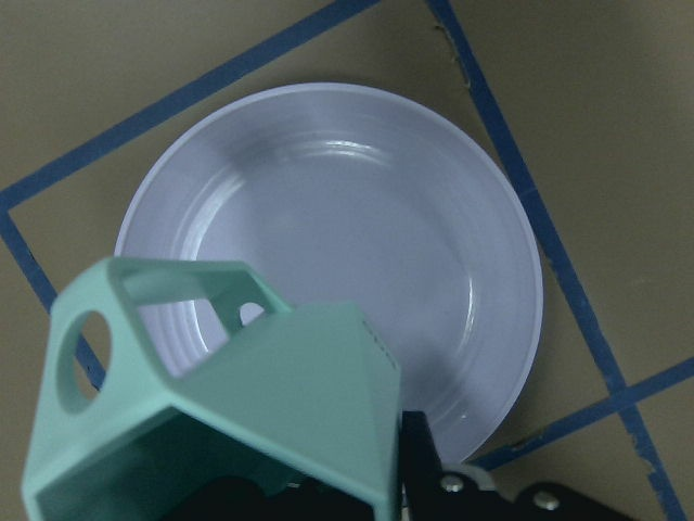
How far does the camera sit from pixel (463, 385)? Around 25.4 centimeters.
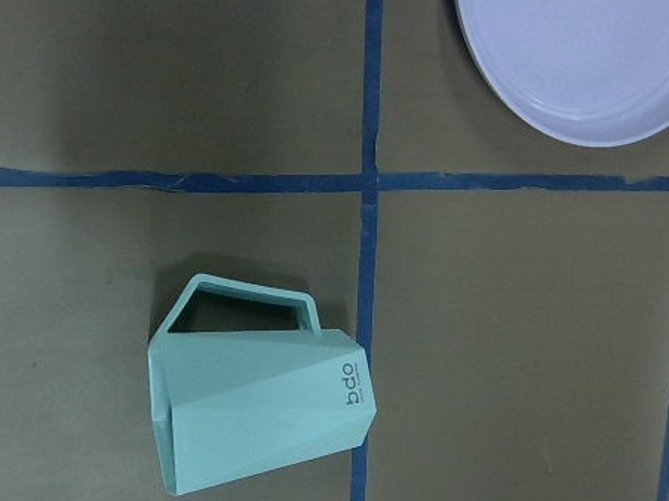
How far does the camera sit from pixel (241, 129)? Around 37.3 centimeters.
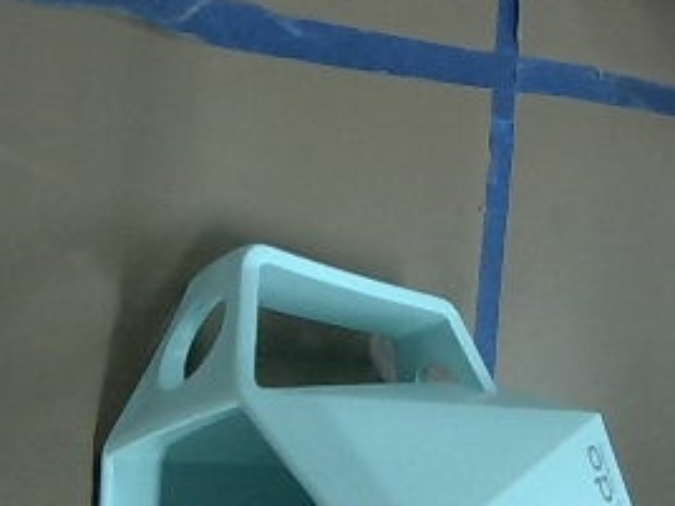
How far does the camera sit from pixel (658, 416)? Around 40.0 centimeters.
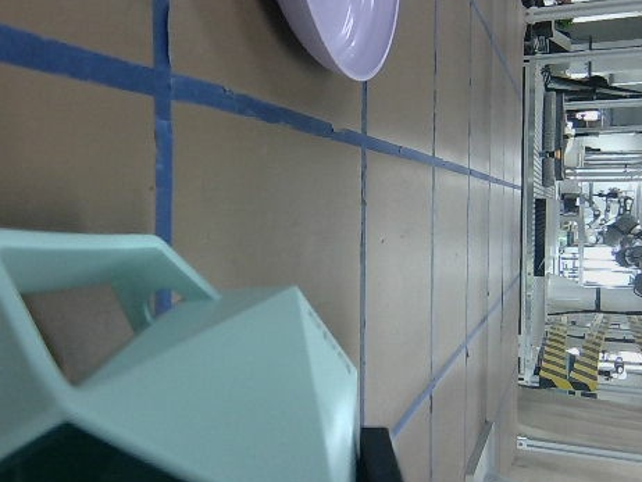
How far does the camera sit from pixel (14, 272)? Around 13.5 centimeters.
